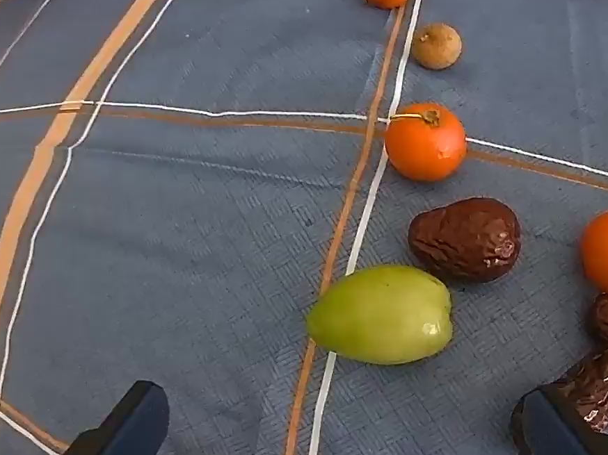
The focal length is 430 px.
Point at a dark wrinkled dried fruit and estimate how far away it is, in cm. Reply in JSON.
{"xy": [467, 238], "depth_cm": 15.7}
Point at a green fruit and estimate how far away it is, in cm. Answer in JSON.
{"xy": [387, 314], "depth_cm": 14.6}
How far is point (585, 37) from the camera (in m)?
0.21
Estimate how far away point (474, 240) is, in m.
0.16
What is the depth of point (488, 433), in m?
0.15
